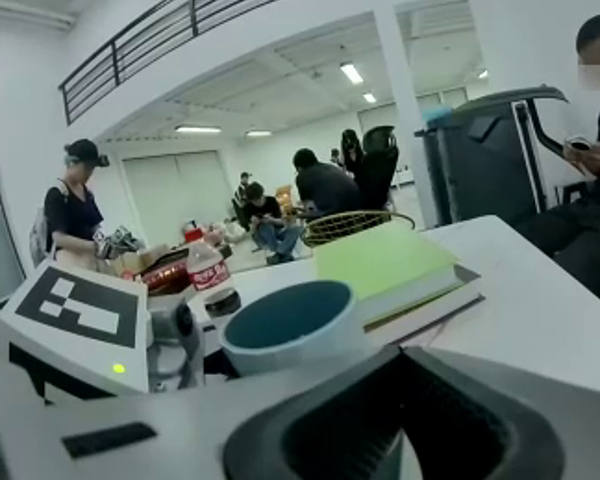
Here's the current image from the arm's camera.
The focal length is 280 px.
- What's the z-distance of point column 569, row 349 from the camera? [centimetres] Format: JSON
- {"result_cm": 16}
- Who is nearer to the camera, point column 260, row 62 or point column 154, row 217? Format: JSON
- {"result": "point column 260, row 62"}
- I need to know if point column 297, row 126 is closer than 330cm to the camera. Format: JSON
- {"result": false}
